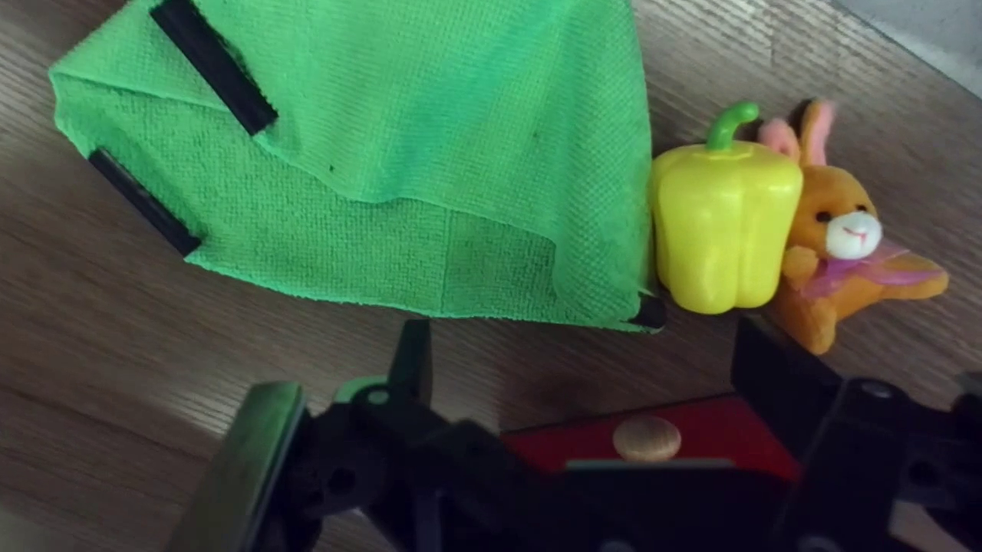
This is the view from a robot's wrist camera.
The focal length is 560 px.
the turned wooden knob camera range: 17.8cm
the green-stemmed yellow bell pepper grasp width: 4.3cm
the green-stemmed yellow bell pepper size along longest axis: 6.6cm
